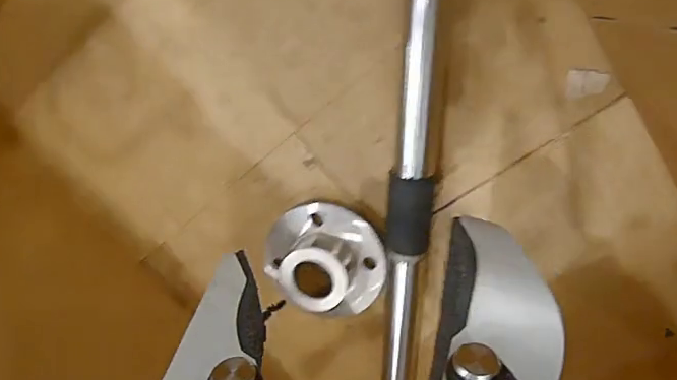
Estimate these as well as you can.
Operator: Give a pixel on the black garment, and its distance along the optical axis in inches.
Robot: not found
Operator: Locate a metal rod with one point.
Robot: (419, 59)
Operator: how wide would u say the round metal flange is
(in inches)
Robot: 2.2
